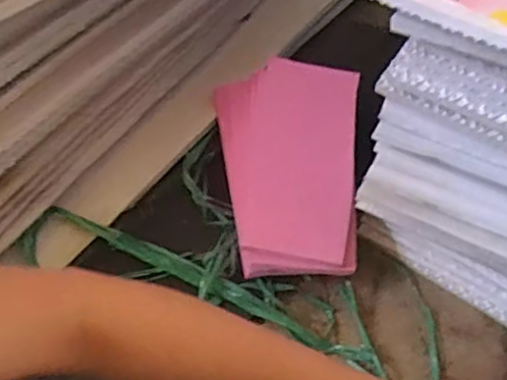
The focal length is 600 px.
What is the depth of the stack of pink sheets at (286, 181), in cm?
73.0
